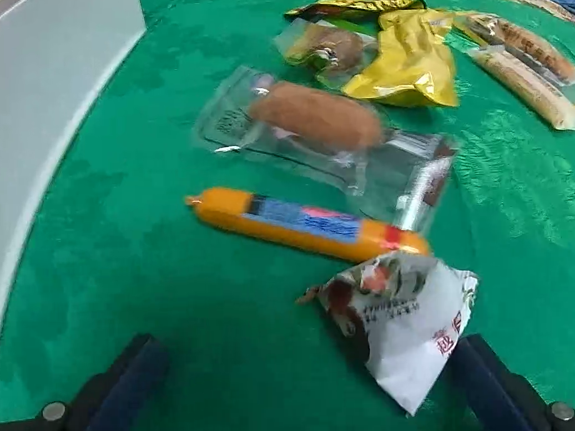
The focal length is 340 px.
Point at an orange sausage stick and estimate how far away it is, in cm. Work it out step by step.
Position in the image: (307, 232)
Opposite edges: (302, 250), (312, 206)
Size in the image = sqrt((312 - 302)^2 + (250 - 206)^2) = 45 px
Actual size: about 1.6 cm
Depth = focal length * actual size / size in the image = 340 * 1.6 / 45 = 12.1 cm
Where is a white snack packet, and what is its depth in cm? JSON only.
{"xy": [404, 329], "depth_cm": 9.7}
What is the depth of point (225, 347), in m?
0.11
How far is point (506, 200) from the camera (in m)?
0.15
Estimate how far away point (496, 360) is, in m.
0.09
